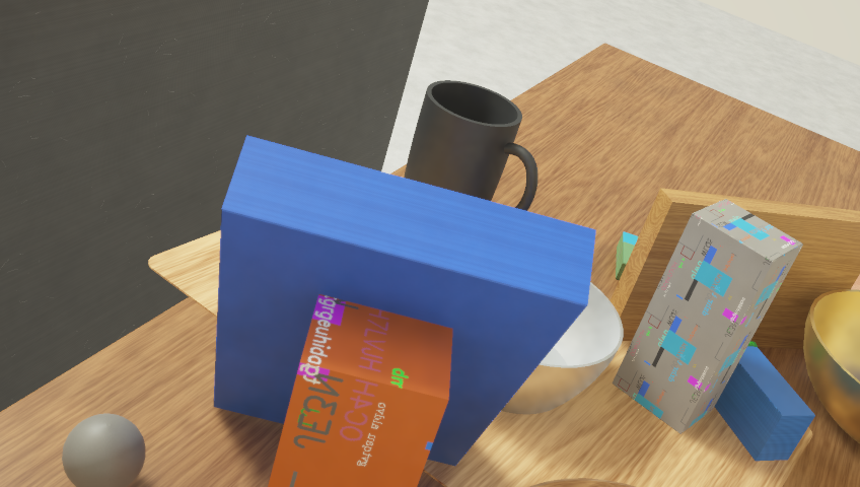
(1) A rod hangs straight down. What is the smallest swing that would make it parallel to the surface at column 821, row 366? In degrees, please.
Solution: 16
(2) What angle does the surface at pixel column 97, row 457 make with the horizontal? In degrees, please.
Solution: 50
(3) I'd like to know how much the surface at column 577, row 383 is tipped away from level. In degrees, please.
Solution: 78
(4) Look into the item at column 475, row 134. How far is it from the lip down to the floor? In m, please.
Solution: 0.106
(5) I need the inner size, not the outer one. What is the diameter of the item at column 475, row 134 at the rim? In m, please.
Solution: 0.078
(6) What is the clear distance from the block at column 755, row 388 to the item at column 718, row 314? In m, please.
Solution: 0.005
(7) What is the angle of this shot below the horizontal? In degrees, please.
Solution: 30
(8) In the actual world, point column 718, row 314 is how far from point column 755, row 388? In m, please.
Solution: 0.082
